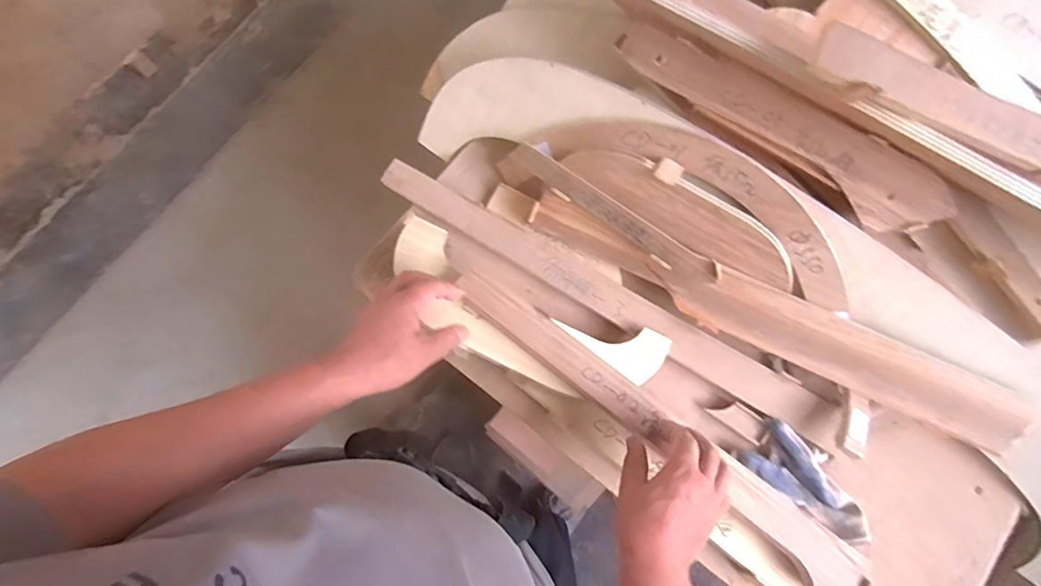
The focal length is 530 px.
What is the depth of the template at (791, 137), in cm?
57.2
